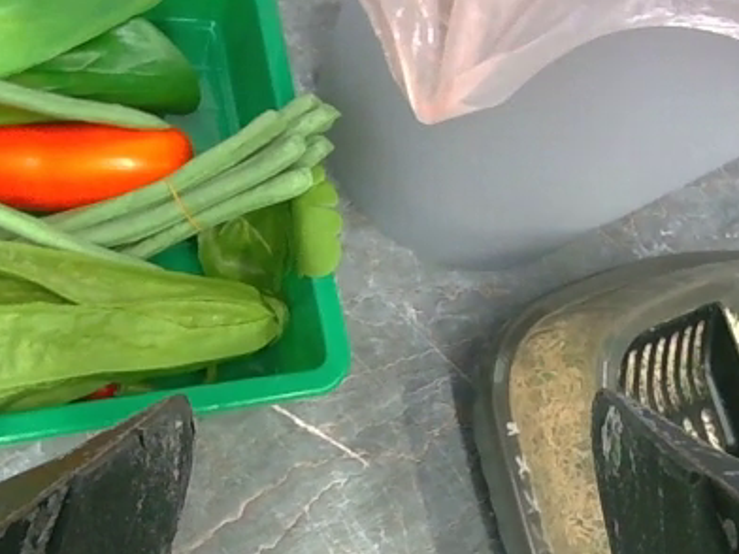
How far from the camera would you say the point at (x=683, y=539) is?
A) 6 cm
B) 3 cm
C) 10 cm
C
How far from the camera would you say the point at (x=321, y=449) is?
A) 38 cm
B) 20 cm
A
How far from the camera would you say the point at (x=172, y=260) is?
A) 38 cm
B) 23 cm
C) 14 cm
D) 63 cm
A
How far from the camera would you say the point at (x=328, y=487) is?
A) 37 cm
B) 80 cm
A
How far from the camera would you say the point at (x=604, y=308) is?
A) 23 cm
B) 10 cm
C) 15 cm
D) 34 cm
D
